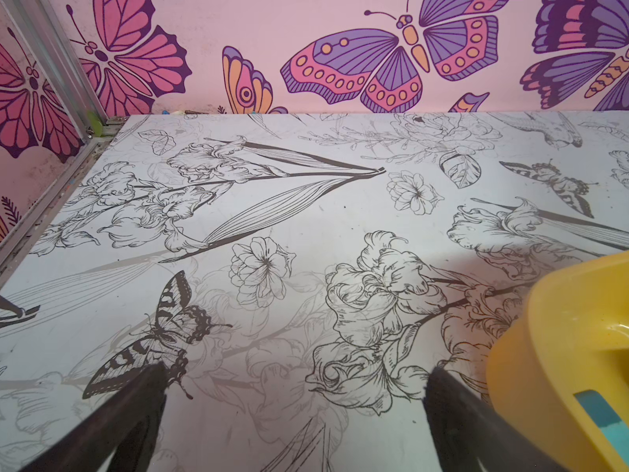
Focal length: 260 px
- the yellow tray at pixel [598, 335] range from camera (cm): 18
- lateral correction for the yellow tray at pixel [598, 335]: right
